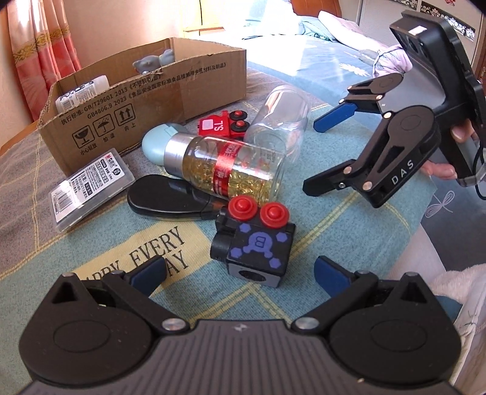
A gripper closing on the black cube-shaped toy block needs an opening of about 4.7 centimetres.
The 3D distance between the white bottle located at column 90, row 89 and the black cube-shaped toy block located at column 254, row 239 comes to 29.5 centimetres.
